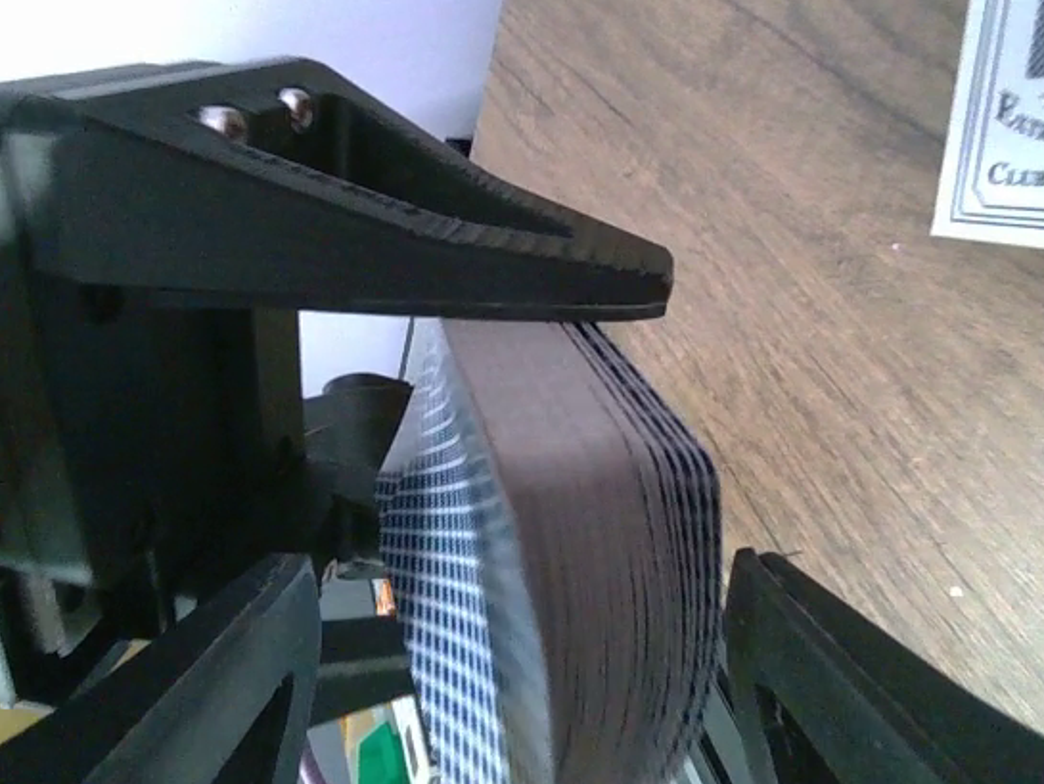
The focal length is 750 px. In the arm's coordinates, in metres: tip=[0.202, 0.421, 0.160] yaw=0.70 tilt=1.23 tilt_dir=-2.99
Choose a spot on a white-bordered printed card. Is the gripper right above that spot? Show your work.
White-bordered printed card: pixel (1035, 161)
Spot straight below the gripper: (522, 595)
Offset right in the image ~ -0.011 m (measured in the arm's xy plane; from this camera angle, the point appears right of the landing spot)
Offset up in the image ~ 0.074 m
Image right, in the arm's axes = (cos(yaw), sin(yaw)) = (cos(0.70), sin(0.70)) = (0.765, 0.644)
Image up, in the arm's axes = (-sin(yaw), cos(yaw)) = (-0.644, 0.765)
Move = offset right * image right + offset up * image up = -0.011 * (0.765, 0.644) + 0.074 * (-0.644, 0.765) = (-0.056, 0.050) m
New position = tip + move = (0.202, 0.421) + (-0.056, 0.050) = (0.146, 0.471) m
Length of the move = sqrt((-0.056)**2 + 0.050**2) = 0.075 m
Lined up (within 0.02 m)? 0.075 >= 0.02, so no
